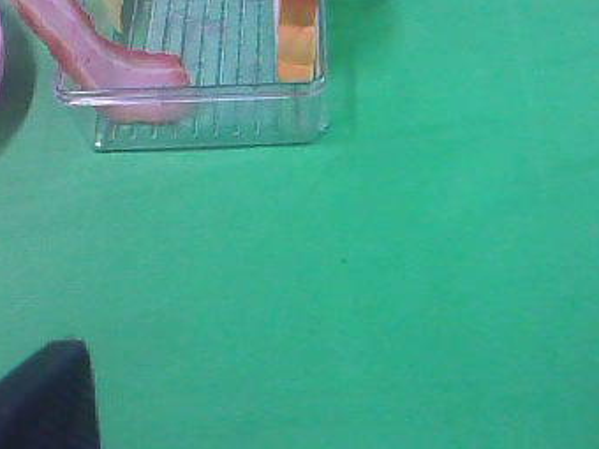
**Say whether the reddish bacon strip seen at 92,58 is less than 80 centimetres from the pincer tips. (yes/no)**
Yes

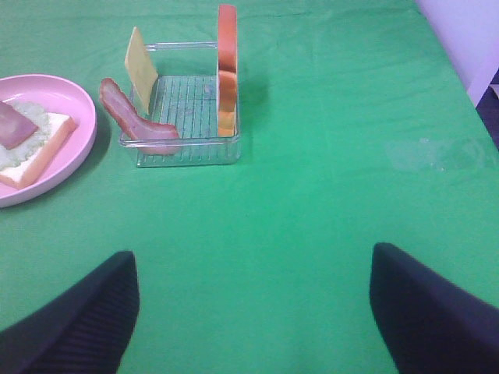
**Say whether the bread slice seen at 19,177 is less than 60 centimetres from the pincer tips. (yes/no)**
Yes

